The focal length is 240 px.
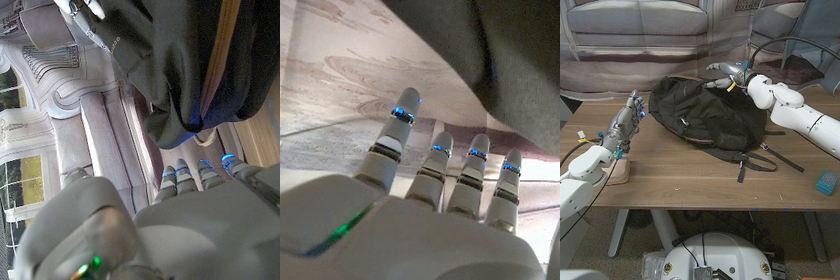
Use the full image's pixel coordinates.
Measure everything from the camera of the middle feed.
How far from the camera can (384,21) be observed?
13.73 inches

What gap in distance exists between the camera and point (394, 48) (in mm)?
354

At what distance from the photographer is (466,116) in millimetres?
346

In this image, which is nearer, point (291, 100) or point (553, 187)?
point (291, 100)

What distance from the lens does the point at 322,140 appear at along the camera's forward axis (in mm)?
339

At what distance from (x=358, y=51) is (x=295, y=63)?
2.54 inches

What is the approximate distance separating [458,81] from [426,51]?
0.187 ft

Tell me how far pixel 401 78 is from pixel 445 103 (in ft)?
0.212

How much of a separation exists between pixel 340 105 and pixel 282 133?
0.207 feet

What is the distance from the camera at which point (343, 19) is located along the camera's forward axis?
1.103ft

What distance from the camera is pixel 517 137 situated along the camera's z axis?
1.097ft

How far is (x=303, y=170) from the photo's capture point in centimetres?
33.3

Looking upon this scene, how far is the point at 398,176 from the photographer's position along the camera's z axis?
1.089ft

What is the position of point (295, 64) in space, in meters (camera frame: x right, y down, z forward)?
(-0.126, -0.075, 0.327)

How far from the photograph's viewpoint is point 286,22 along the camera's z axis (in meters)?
0.320

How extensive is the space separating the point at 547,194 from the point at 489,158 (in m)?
0.143

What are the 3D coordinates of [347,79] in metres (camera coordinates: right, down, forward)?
(-0.080, -0.068, 0.343)

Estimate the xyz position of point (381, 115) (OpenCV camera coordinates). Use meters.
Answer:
(-0.044, -0.028, 0.348)

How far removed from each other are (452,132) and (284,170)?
0.629ft
